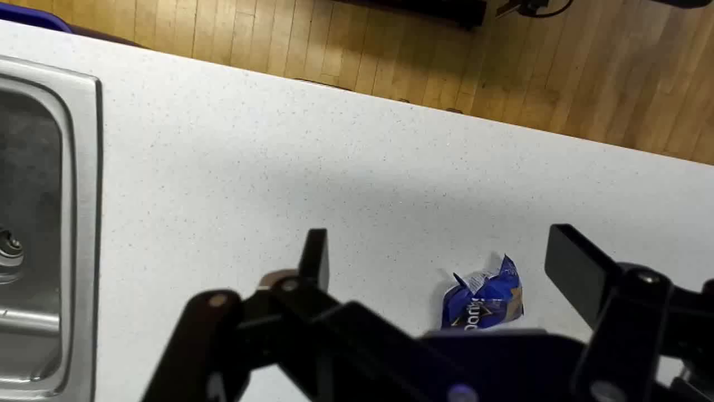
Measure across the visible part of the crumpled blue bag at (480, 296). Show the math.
Real span: about 10.8 cm
Opposite edges: (443, 308), (520, 284)
Apparent span = sqrt((520 - 443)^2 + (308 - 284)^2) = 81 px
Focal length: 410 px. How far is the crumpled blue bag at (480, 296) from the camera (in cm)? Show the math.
Distance = focal length * real span / apparent span = 410 * 10.8 / 81 = 54.7 cm
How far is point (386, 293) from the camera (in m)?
0.602
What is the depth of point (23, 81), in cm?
47.7
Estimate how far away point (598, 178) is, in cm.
58.3
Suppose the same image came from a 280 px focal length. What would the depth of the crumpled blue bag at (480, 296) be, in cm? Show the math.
Distance = focal length * real span / apparent span = 280 * 10.8 / 81 = 37.3 cm
